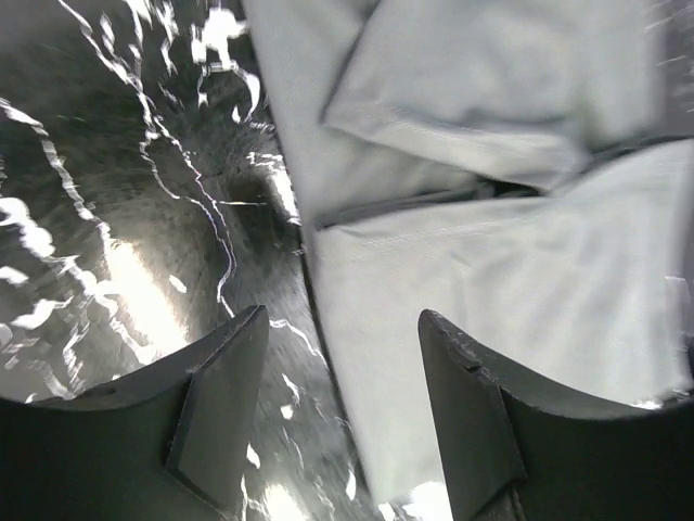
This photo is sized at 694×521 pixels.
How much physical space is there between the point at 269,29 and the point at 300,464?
9.24 inches

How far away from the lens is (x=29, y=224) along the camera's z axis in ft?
0.597

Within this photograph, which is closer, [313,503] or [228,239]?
[228,239]

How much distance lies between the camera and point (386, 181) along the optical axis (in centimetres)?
22.6

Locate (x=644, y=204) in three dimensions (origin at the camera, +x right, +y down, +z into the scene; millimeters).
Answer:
(186, -38, 263)

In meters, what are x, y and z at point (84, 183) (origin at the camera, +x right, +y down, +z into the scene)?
(-0.117, -0.036, 0.185)

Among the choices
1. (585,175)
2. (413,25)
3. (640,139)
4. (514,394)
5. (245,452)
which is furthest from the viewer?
(640,139)

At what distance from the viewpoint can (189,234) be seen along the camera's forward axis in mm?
203

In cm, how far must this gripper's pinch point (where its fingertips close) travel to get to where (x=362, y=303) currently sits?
9.0

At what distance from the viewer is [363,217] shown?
0.744 feet

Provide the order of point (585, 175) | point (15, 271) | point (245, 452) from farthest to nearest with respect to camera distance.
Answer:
point (585, 175) > point (15, 271) > point (245, 452)

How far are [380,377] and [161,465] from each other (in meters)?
0.199

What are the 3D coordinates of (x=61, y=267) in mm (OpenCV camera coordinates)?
(-130, 1, 190)

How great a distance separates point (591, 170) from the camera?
244mm

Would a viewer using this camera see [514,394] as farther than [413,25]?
No

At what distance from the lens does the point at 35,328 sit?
0.192m

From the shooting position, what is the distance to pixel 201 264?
20.8cm

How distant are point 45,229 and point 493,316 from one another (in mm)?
237

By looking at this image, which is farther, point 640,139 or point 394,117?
point 640,139

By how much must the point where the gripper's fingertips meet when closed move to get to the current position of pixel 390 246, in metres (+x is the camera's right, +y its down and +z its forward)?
(0.025, -0.029, 0.084)

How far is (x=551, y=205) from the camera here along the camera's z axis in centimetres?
23.9

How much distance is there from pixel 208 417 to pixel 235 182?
0.140 m

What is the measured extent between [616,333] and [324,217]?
21.9cm

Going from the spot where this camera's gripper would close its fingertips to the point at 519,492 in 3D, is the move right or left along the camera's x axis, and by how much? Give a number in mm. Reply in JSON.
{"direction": "right", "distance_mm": 30}

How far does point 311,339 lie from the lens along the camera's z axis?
235mm

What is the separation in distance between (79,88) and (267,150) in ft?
0.267

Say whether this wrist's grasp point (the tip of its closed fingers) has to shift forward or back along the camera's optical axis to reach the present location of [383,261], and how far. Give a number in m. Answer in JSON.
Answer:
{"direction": "forward", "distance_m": 0.085}
